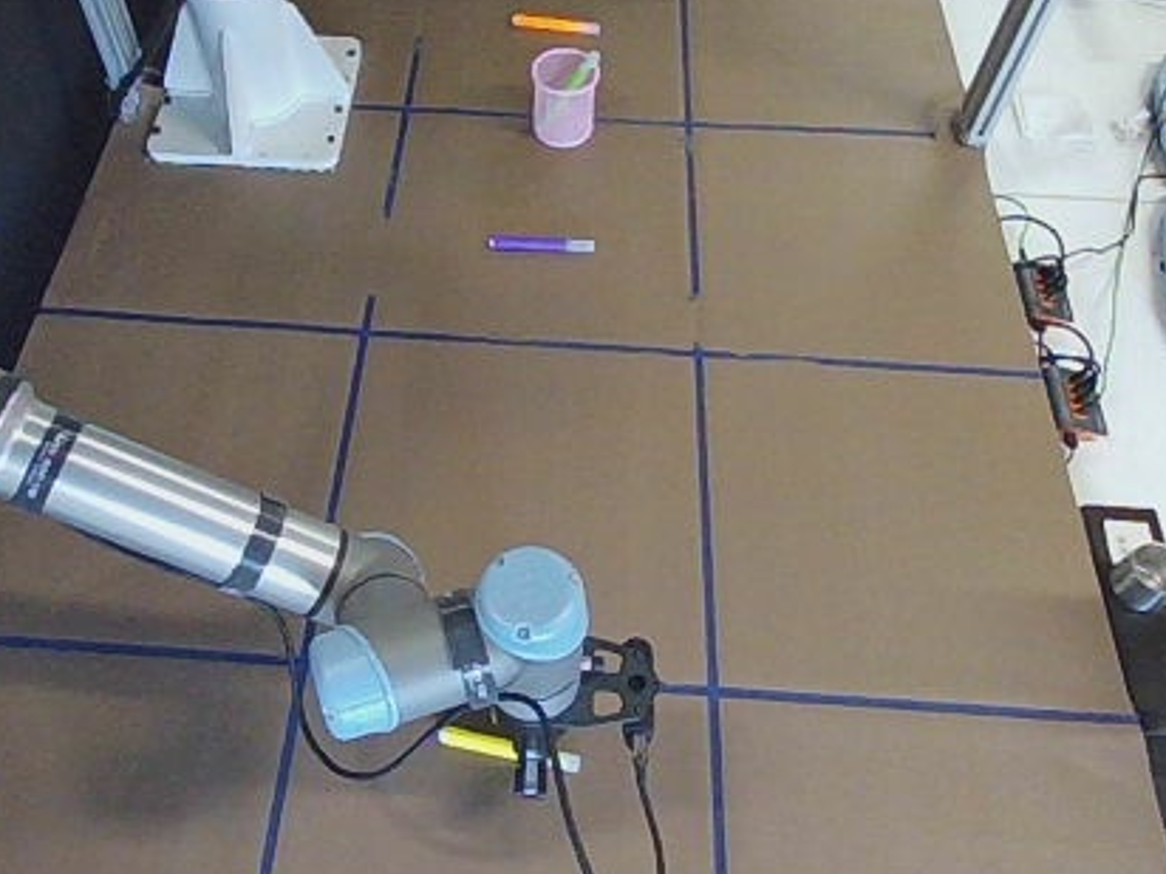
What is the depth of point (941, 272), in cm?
130.8
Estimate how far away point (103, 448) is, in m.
0.761
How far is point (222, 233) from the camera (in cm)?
134.8
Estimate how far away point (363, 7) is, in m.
1.619
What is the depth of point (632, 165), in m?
1.419
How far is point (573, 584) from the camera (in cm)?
71.1
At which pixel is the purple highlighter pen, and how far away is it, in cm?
(522, 244), 133.1 cm
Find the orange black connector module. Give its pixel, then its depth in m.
(1042, 284), 1.385 m
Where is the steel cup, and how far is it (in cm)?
(1147, 578), 108.3 cm
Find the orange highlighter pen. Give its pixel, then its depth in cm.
(533, 21), 158.7 cm
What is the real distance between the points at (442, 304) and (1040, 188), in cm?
92.5
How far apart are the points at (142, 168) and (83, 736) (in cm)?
75.5
